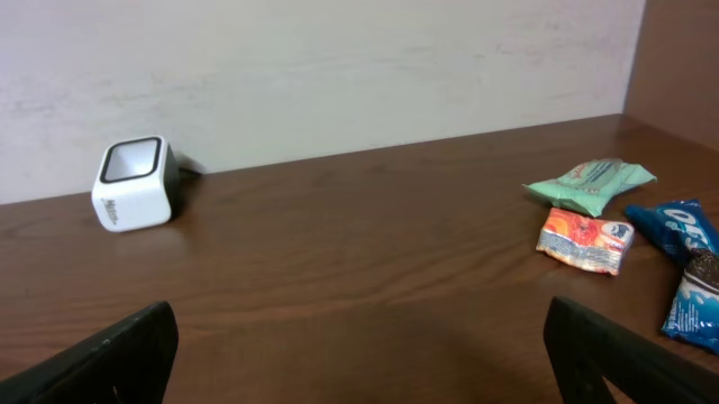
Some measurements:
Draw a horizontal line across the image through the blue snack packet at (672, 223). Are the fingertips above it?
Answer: no
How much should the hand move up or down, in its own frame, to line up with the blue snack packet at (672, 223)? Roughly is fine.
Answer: 9cm down
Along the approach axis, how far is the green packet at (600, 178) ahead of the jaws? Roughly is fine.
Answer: roughly 31cm
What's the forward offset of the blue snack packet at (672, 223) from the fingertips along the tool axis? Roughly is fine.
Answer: roughly 23cm
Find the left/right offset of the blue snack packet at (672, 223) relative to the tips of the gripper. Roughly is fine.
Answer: 29cm to the right
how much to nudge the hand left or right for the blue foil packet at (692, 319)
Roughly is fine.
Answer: 25cm to the right
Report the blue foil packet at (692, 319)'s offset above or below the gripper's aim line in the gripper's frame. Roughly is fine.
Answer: 12cm down
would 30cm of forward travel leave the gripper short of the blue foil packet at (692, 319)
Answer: no
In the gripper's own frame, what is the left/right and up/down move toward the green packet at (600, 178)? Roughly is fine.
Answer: 27cm to the right, 7cm down
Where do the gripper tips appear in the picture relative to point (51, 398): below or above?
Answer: above
